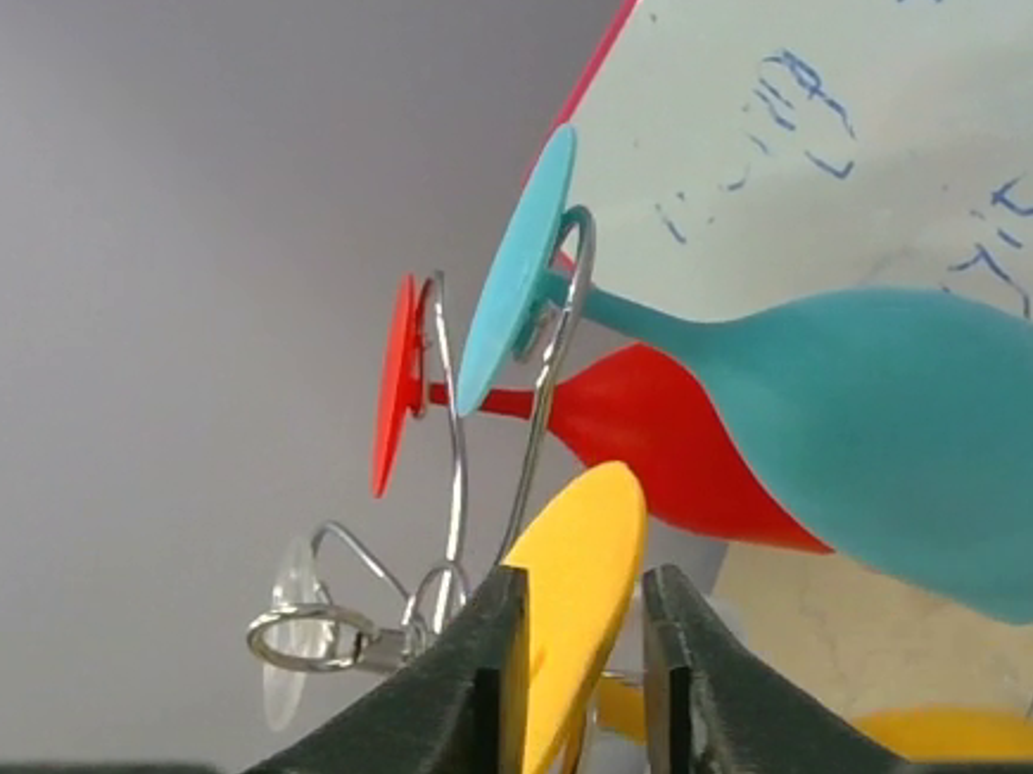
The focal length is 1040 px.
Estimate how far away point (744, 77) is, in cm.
46.7
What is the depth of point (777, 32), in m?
0.450
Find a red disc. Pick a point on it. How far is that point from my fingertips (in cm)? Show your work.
Where the fingertips would meet: at (585, 583), depth ≈ 15.0 cm
Red disc: at (397, 402), depth ≈ 32.6 cm
Forward = object depth - fingertip depth = 32.6 - 15.0 = 17.6 cm
Right of the fingertips ≈ -6.1 cm
Down from the fingertips ≈ -3.9 cm
Total distance = √(forward² + right² + down²) = √(17.6² + (-6.1)² + (-3.9)²) = 19.0 cm
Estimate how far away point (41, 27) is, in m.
0.595
